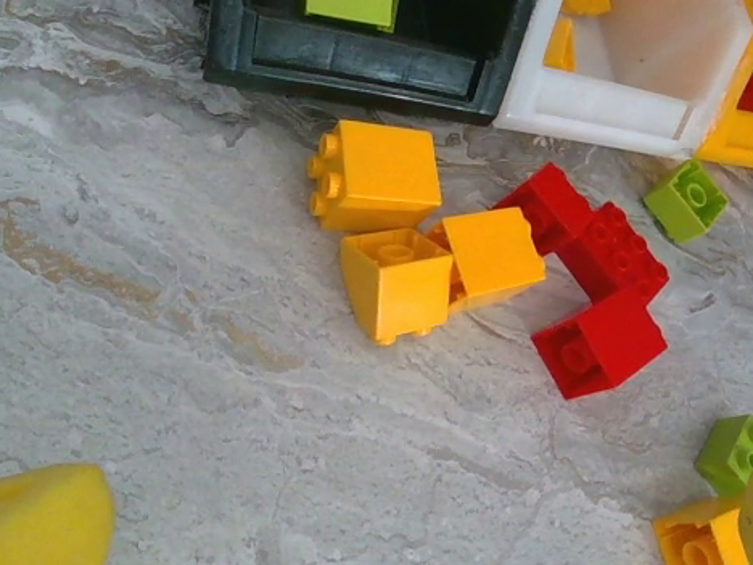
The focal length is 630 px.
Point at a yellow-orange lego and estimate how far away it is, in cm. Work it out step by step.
Location: (374, 173)
Edges: (309, 176), (436, 176)
Size in the image = 436 - 309 = 127 px
Real size ≈ 4.9 cm
Distance from the camera = focal length * real size / size in the image = 630 * 4.9 / 127 = 24.3 cm
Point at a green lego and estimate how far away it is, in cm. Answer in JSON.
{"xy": [739, 446], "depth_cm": 28.2}
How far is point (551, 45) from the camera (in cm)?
30.3
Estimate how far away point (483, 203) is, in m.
0.29
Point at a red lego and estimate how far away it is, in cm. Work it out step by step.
Location: (557, 213)
Edges: (522, 182), (571, 241)
Size in the image = sqrt((571 - 522)^2 + (241 - 182)^2) = 77 px
Real size ≈ 3.2 cm
Distance from the camera = focal length * real size / size in the image = 630 * 3.2 / 77 = 26.2 cm
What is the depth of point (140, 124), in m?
0.23
